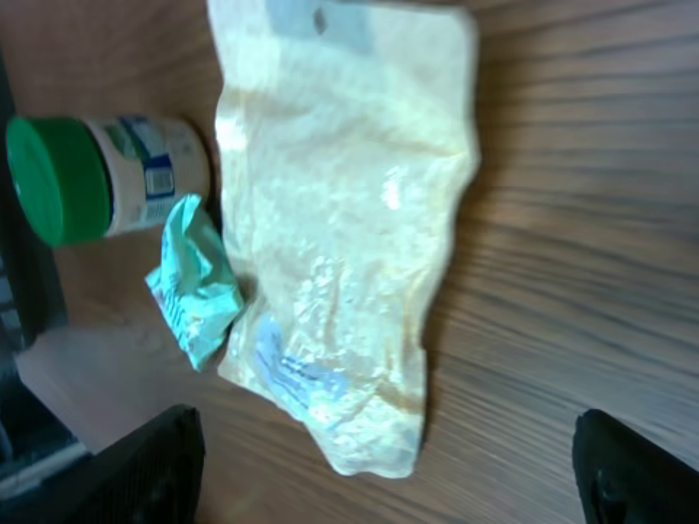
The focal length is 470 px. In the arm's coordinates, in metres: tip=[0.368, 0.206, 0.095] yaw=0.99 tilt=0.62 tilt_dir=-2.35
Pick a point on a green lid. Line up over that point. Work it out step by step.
Green lid: pixel (56, 160)
Going straight down, the gripper lands at: (560, 286)
Error right in the image ≈ -0.217 m
Error up in the image ≈ 0.037 m
Image right, in the arm's axes = (cos(yaw), sin(yaw)) = (cos(0.99), sin(0.99)) = (0.549, 0.836)
Image up, in the arm's axes = (-sin(yaw), cos(yaw)) = (-0.836, 0.549)
Move = error right * image right + error up * image up = -0.217 * (0.549, 0.836) + 0.037 * (-0.836, 0.549) = (-0.150, -0.161) m
New position = tip + move = (0.368, 0.206) + (-0.150, -0.161) = (0.218, 0.045) m
Distance to move = sqrt((-0.150)^2 + (-0.161)^2) = 0.220 m
Lined up before the move (within 0.02 m)? 0.220 >= 0.02, so no
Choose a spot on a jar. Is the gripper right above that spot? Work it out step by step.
Jar: pixel (104, 169)
Going straight down, the gripper lands at: (560, 286)
Error right in the image ≈ -0.213 m
Error up in the image ≈ 0.033 m
Image right, in the arm's axes = (cos(yaw), sin(yaw)) = (cos(0.99), sin(0.99)) = (0.549, 0.836)
Image up, in the arm's axes = (-sin(yaw), cos(yaw)) = (-0.836, 0.549)
Move = error right * image right + error up * image up = -0.213 * (0.549, 0.836) + 0.033 * (-0.836, 0.549) = (-0.145, -0.160) m
New position = tip + move = (0.368, 0.206) + (-0.145, -0.160) = (0.223, 0.046) m
Distance to move = sqrt((-0.145)^2 + (-0.160)^2) = 0.216 m
Lined up (within 0.02 m)? 0.216 >= 0.02, so no
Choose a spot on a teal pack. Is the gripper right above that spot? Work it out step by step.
Teal pack: pixel (191, 283)
Going straight down, the gripper lands at: (560, 286)
Error right in the image ≈ -0.199 m
Error up in the image ≈ -0.035 m
Image right, in the arm's axes = (cos(yaw), sin(yaw)) = (cos(0.99), sin(0.99)) = (0.549, 0.836)
Image up, in the arm's axes = (-sin(yaw), cos(yaw)) = (-0.836, 0.549)
Move = error right * image right + error up * image up = -0.199 * (0.549, 0.836) + (-0.035) * (-0.836, 0.549) = (-0.080, -0.186) m
New position = tip + move = (0.368, 0.206) + (-0.080, -0.186) = (0.288, 0.020) m
Distance to move = sqrt((-0.080)^2 + (-0.186)^2) = 0.202 m
Lined up (within 0.02 m)? 0.202 >= 0.02, so no
